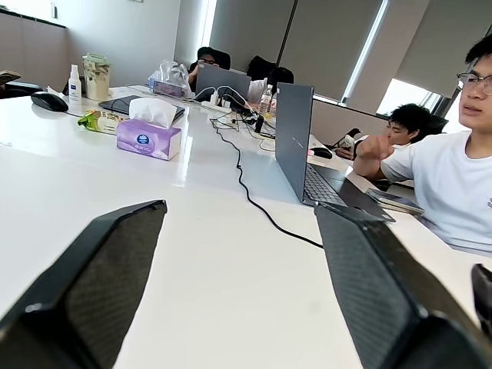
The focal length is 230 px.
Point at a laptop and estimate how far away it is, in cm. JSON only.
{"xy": [315, 184], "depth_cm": 65.0}
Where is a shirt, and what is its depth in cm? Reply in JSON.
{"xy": [453, 182], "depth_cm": 68.0}
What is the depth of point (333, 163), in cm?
96.8
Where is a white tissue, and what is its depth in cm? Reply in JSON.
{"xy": [152, 111], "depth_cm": 53.9}
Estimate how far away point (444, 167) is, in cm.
70.6
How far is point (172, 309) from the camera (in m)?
0.234
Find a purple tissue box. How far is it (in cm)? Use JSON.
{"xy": [141, 137], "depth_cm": 52.2}
